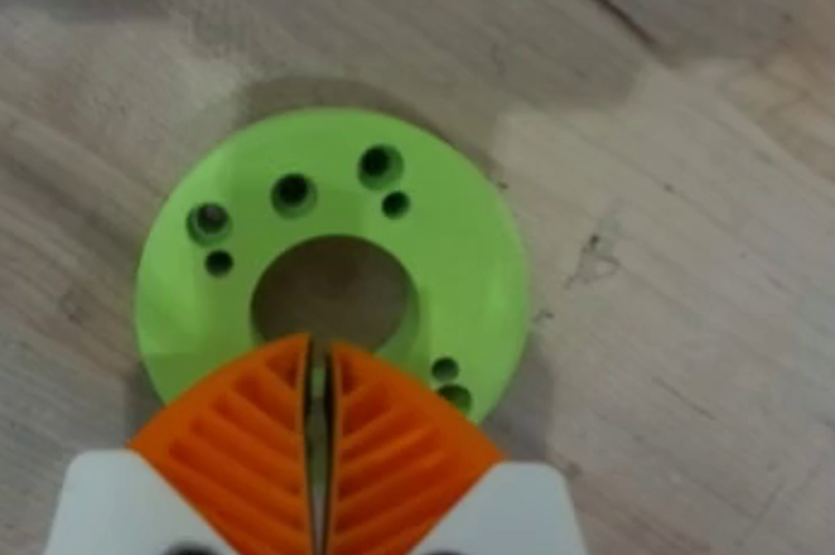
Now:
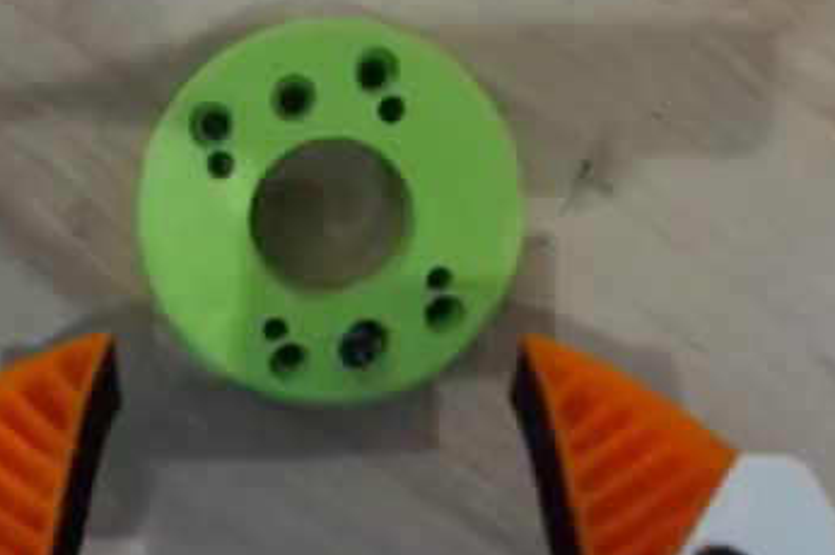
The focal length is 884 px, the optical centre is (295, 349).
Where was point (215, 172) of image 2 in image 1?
[214, 270]
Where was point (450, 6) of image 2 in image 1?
[454, 80]
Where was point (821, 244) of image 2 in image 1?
[829, 311]
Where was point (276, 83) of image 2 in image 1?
[275, 180]
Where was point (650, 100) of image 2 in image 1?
[660, 172]
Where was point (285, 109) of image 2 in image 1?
[285, 203]
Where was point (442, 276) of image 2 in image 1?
[448, 365]
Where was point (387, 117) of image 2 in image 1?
[390, 213]
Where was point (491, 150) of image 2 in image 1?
[497, 242]
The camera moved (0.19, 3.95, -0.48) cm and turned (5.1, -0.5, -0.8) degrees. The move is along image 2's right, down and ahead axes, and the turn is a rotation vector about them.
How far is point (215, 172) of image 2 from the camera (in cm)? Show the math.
Match in image 1: (214, 270)
Lens distortion: small
With the camera's turn undone = (214, 270) rotated by (-5.1, 0.5, 0.8) degrees = (223, 348)
Parallax in y = 348 − 172 = 176 px
Pixels from centre = 348 − 349 = -1 px
Depth = (focal length × move down − pixels from centre × move ahead) / parallax = (884 × 3.95 − (-1) × (-0.48)) / 176 = (3491.8 − 0.48) / 176 = 3491.32 / 176 = 19.8 cm
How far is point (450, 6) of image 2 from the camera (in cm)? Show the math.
Match in image 1: (454, 80)
Lens distortion: small
With the camera's turn undone = (454, 80) rotated by (-5.1, 0.5, 0.8) degrees = (461, 166)
Parallax in y = 166 − 6 = 160 px
Pixels from centre = 166 − 349 = -183 px
Depth = (focal length × move down − pixels from centre × move ahead) / parallax = (884 × 3.95 − (-183) × (-0.48)) / 160 = (3491.8 − 87.84) / 160 = 3403.96 / 160 = 21.3 cm
